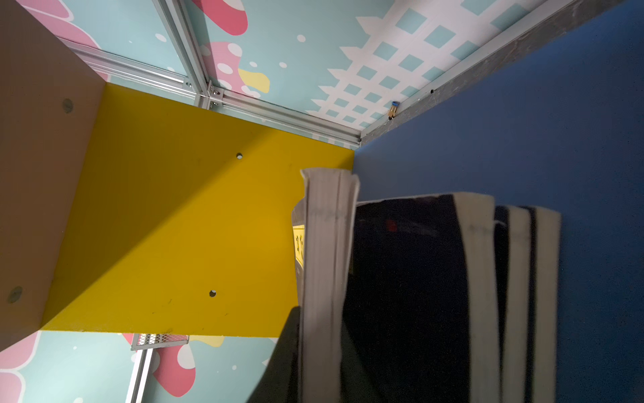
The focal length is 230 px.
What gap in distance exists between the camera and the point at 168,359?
0.517 metres

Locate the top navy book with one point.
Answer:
[327,261]

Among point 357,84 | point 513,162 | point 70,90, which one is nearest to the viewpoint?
point 513,162

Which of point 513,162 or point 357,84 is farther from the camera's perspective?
point 357,84

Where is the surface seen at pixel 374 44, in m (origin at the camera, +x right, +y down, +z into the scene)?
(0.092, -0.221, 0.357)

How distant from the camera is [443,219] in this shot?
0.256 feet

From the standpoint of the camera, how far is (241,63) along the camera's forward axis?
46.9 cm

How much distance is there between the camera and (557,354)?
76 mm

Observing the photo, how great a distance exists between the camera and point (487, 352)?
0.070 m

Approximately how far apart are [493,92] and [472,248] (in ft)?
0.285

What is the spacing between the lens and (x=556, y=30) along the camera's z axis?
219mm

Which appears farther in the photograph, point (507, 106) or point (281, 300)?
point (281, 300)

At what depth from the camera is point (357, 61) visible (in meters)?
0.400

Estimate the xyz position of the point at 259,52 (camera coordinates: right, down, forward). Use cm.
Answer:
(-10.9, -25.0, 42.7)

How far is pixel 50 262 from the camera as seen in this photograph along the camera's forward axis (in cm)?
17.7

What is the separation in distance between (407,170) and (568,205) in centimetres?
9.4

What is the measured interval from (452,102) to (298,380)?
0.510 ft
